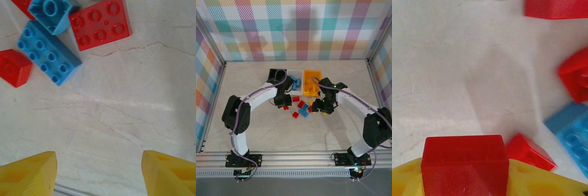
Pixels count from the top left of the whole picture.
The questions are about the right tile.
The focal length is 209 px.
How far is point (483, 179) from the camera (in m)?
0.075
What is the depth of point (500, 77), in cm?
14.6
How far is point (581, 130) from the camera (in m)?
0.150
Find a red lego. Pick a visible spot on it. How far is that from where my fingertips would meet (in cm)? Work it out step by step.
Where the fingertips would meet: pixel (466, 170), depth ≈ 9.3 cm
Red lego: pixel (463, 176), depth ≈ 7.5 cm
Ahead = object depth - fingertip depth = 7.5 - 9.3 = -1.8 cm
Right of the fingertips ≈ -0.1 cm
Down from the fingertips ≈ -0.5 cm
Straight-line distance = sqrt(ahead^2 + right^2 + down^2) = sqrt((-1.8)^2 + (-0.1)^2 + (-0.5)^2) = 1.9 cm
